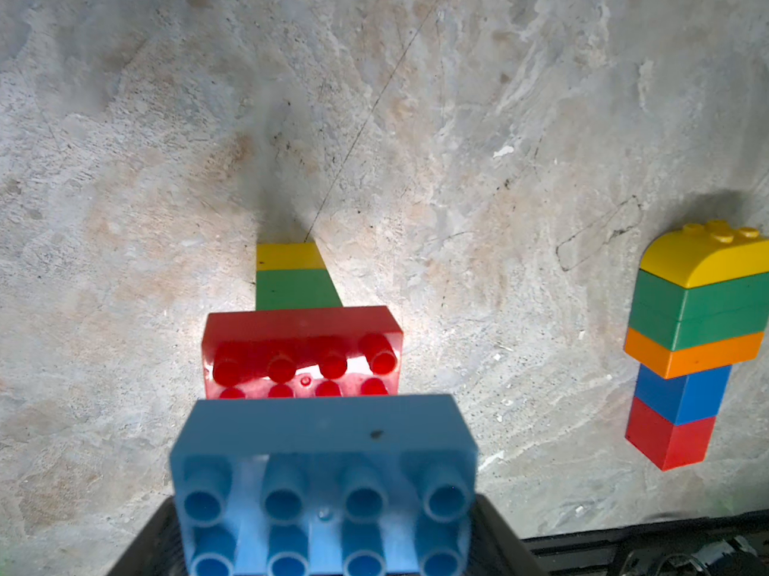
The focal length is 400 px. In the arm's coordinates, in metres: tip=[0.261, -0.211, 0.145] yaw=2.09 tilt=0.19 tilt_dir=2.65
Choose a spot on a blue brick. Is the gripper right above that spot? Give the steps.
Blue brick: pixel (321, 433)
Where the gripper would land: (326, 511)
Error right in the image ~ -0.002 m
Error up in the image ~ 0.023 m
Image right, in the arm's axes = (cos(yaw), sin(yaw)) = (cos(2.09), sin(2.09)) = (-0.496, 0.868)
Image up, in the arm's axes = (-sin(yaw), cos(yaw)) = (-0.868, -0.496)
Move = error right * image right + error up * image up = -0.002 * (-0.496, 0.868) + 0.023 * (-0.868, -0.496) = (-0.019, -0.013) m
Target = tip + move = (0.261, -0.211) + (-0.019, -0.013) = (0.242, -0.224) m
Distance to move = sqrt((-0.019)**2 + (-0.013)**2) = 0.023 m
Lined up (within 0.02 m)? 0.023 >= 0.02, so no
